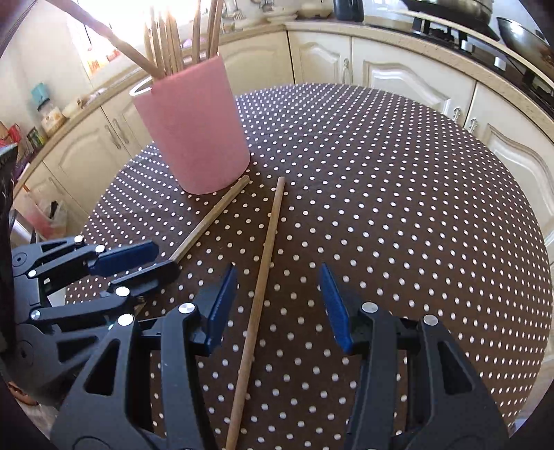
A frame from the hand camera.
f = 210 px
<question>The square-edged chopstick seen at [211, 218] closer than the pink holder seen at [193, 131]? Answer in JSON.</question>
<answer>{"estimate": false}</answer>
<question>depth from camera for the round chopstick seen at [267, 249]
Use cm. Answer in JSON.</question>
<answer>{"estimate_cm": 14.3}</answer>
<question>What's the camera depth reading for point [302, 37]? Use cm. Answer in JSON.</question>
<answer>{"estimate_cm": 64.9}</answer>
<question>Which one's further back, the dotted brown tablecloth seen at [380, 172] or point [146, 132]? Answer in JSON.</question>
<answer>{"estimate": "point [146, 132]"}</answer>
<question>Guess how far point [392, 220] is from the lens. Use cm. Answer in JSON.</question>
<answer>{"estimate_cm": 14.5}</answer>
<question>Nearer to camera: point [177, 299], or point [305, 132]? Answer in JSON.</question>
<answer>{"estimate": "point [177, 299]"}</answer>
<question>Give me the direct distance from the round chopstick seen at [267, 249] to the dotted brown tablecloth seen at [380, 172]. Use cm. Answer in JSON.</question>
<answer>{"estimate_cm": 12.0}</answer>
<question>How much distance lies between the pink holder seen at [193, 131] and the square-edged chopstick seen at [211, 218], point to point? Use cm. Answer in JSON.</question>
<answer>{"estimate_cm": 7.0}</answer>
